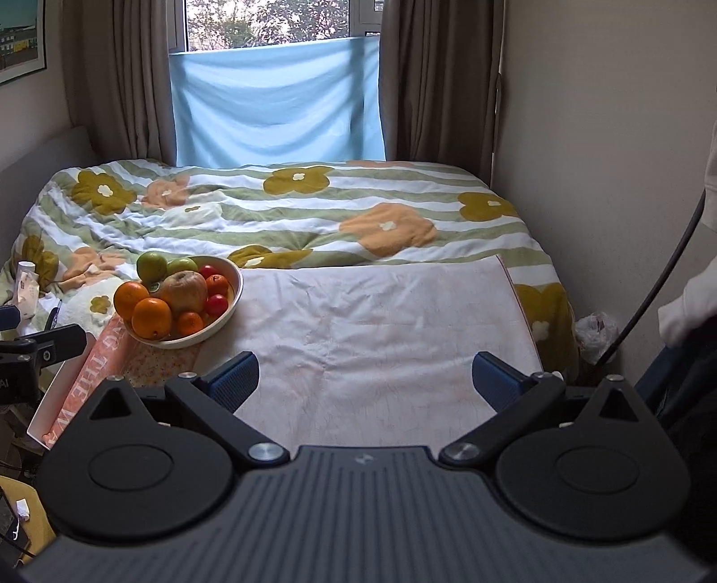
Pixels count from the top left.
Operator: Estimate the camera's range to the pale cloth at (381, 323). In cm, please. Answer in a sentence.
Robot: The depth of the pale cloth at (381, 323) is 45.6 cm.
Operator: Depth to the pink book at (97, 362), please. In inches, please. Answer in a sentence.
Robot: In this image, the depth of the pink book at (97, 362) is roughly 14.2 in.
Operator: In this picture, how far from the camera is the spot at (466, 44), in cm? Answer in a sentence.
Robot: The spot at (466, 44) appears at a camera distance of 119.9 cm.
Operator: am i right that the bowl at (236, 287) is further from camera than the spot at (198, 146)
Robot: Nope
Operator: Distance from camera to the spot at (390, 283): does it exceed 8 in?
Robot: Yep
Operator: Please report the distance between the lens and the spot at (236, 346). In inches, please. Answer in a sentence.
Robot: Relative to the camera, the spot at (236, 346) sits at a depth of 16.4 in.
